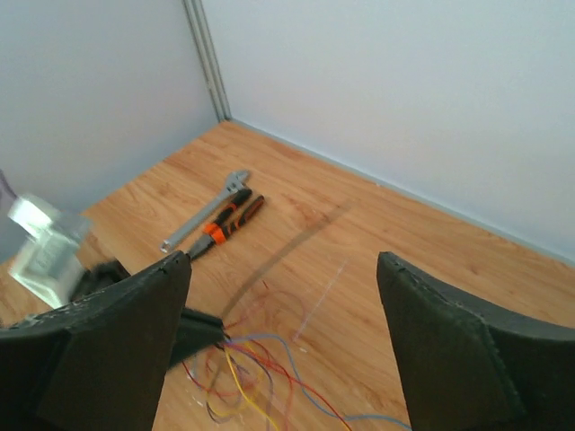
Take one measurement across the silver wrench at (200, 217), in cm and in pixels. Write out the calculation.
Real size ≈ 24.6 cm
Opposite edges: (166, 252), (248, 170)
Size in the image = sqrt((248 - 166)^2 + (252 - 170)^2) = 116 px
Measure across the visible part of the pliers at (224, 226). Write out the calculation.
Real size ≈ 4.8 cm
Opposite edges: (215, 217), (232, 234)
Size in the image = sqrt((232 - 215)^2 + (234 - 217)^2) = 24 px
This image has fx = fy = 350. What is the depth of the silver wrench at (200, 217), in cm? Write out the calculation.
Depth = focal length * real size / size in the image = 350 * 24.6 / 116 = 74.2 cm
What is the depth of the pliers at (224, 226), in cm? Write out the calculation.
Depth = focal length * real size / size in the image = 350 * 4.8 / 24 = 70.0 cm
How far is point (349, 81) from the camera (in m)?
0.631
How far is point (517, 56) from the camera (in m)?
0.432
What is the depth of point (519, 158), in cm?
50.4
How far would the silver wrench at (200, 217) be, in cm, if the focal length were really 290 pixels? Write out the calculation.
Depth = focal length * real size / size in the image = 290 * 24.6 / 116 = 61.5 cm
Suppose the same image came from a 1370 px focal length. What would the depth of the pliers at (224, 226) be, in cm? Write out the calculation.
Depth = focal length * real size / size in the image = 1370 * 4.8 / 24 = 274.0 cm
